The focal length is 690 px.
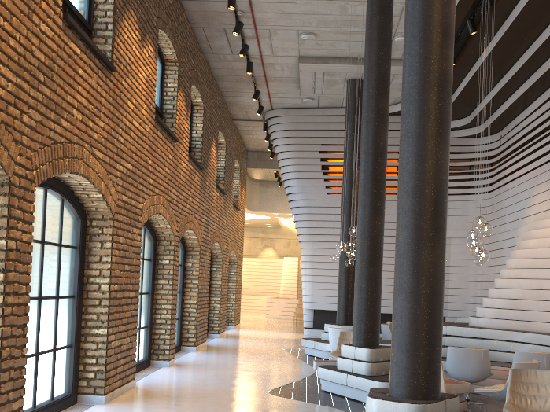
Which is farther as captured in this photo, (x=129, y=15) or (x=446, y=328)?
(x=446, y=328)

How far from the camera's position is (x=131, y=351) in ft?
30.1

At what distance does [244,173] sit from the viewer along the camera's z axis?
23843 millimetres

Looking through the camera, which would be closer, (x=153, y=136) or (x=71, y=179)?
(x=71, y=179)

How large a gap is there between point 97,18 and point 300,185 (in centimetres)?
1071

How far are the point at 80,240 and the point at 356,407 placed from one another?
3945mm

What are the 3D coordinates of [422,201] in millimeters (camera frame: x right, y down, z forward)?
(1078, -29, 5078)

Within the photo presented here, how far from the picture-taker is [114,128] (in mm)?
8203

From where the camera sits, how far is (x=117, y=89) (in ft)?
27.2

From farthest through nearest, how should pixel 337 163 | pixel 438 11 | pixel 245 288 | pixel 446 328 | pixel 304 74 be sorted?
pixel 245 288, pixel 337 163, pixel 304 74, pixel 446 328, pixel 438 11

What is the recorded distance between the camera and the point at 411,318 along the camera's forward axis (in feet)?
16.4

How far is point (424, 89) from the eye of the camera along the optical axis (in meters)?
5.18

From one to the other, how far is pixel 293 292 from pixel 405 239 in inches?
1112

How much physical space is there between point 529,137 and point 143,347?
8.67 metres

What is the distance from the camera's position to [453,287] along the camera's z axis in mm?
17041

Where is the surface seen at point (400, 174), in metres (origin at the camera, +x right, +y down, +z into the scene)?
(0.94, -0.23, 5.23)

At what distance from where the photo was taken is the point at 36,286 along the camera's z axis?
22.6ft

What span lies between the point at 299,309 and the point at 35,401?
3019 cm

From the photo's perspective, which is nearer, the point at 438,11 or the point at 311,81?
the point at 438,11

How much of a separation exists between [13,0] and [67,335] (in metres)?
3.84

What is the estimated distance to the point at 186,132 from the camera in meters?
12.8

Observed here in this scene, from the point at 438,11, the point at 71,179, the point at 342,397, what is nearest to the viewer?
the point at 438,11

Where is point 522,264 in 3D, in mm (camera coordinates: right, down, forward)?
(4376, 1037, 12197)
